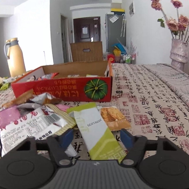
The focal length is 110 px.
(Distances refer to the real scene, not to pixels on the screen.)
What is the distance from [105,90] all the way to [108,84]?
1.6 centimetres

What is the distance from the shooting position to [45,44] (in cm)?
246.9

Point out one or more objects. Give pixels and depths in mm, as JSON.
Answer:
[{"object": "green-white packet", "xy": [97, 131], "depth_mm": 147}]

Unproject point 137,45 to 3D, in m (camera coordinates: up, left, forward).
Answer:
(0.939, -0.784, 1.762)

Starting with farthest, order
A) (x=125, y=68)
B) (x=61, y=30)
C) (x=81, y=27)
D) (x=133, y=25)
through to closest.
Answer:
(x=81, y=27) → (x=61, y=30) → (x=133, y=25) → (x=125, y=68)

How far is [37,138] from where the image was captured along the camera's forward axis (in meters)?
0.145

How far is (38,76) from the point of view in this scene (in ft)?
1.457

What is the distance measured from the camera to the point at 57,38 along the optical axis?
2846 mm

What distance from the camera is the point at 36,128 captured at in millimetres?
155

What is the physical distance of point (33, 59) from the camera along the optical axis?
2653 mm

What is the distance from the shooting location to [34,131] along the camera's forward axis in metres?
0.149

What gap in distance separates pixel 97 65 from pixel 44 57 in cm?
274.9

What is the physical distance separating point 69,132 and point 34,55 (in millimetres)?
3226

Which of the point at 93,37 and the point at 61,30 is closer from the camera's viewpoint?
the point at 61,30

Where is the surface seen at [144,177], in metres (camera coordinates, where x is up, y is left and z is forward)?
(-0.040, -0.024, 0.037)

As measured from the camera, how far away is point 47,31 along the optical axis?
230.2 cm

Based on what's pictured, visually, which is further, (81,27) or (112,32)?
(81,27)

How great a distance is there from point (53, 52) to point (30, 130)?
299.6cm
